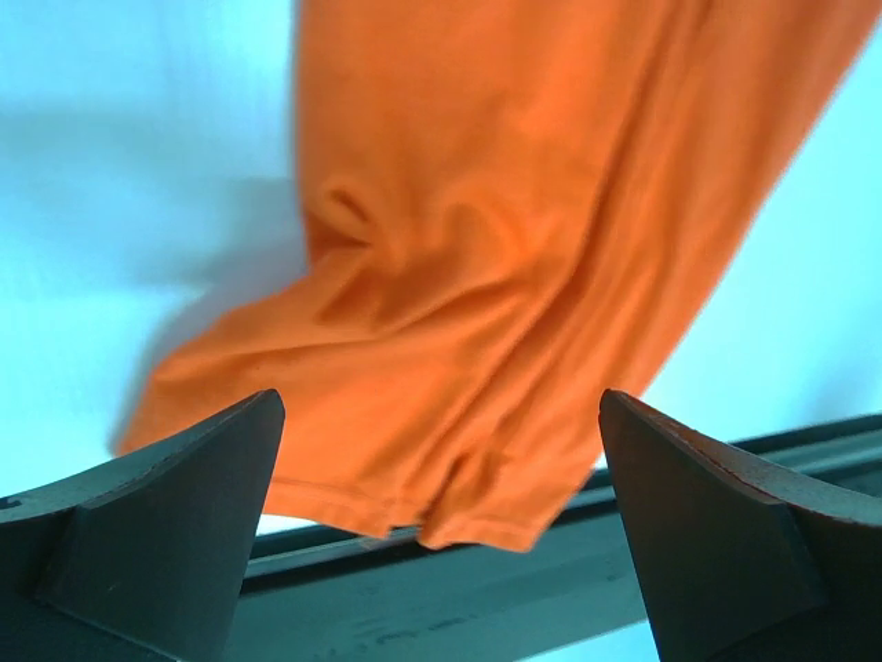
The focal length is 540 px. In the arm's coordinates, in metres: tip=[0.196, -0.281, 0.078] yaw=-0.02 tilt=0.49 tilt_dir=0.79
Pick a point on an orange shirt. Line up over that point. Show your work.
Orange shirt: pixel (534, 179)
Where the gripper would land: (381, 306)
Gap right in the image ≈ 0.061 m
Gap up in the image ≈ 0.040 m
Image right, in the arm's axes = (cos(yaw), sin(yaw)) = (cos(-0.02), sin(-0.02)) = (1.000, -0.020)
Image up, in the arm's axes = (-sin(yaw), cos(yaw)) = (0.020, 1.000)
Move = gap right × image right + gap up × image up = 0.061 × (1.000, -0.020) + 0.040 × (0.020, 1.000) = (0.062, 0.039) m
Target = tip + move = (0.196, -0.281) + (0.062, 0.039) = (0.258, -0.242) m
Distance to move = √(0.062² + 0.039²) = 0.073 m
Lined up before moving (within 0.02 m)? 0.073 ≥ 0.02, so no
